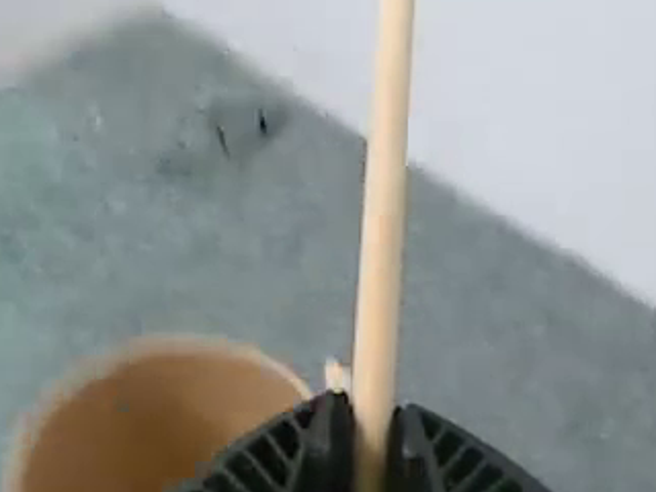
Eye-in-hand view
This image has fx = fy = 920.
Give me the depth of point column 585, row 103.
46.4 centimetres.
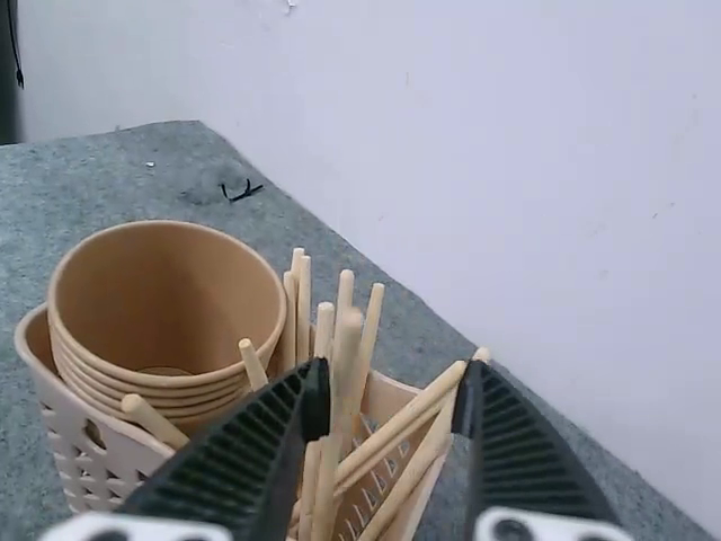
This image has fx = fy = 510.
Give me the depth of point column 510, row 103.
38.2 centimetres.
